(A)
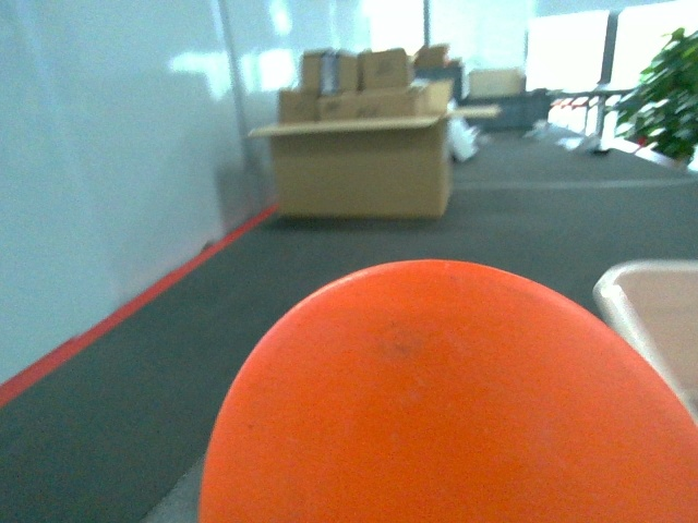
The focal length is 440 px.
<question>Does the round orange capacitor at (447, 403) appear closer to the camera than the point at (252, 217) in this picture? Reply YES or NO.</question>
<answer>YES</answer>
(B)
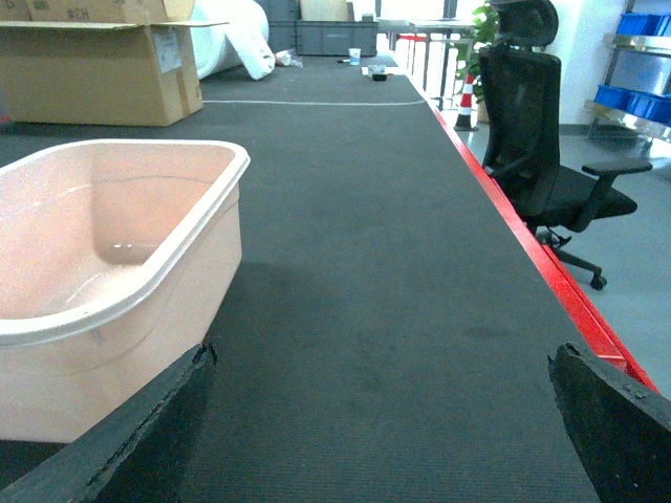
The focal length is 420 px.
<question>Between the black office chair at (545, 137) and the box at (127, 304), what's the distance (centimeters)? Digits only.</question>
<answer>156.6</answer>
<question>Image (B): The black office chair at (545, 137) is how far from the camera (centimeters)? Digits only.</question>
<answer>147.8</answer>
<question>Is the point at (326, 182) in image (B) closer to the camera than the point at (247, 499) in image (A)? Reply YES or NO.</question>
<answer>NO</answer>
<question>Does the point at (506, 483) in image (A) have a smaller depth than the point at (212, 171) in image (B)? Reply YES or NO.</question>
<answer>YES</answer>
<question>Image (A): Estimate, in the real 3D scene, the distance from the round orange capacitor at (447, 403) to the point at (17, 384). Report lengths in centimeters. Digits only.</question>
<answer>73.6</answer>
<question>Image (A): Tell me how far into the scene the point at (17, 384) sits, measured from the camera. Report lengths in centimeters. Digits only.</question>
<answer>60.3</answer>
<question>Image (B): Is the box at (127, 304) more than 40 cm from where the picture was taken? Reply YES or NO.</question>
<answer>NO</answer>
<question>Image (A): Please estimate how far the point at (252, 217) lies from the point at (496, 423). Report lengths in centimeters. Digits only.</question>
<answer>128.9</answer>
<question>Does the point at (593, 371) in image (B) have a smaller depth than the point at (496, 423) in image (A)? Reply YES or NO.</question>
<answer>NO</answer>
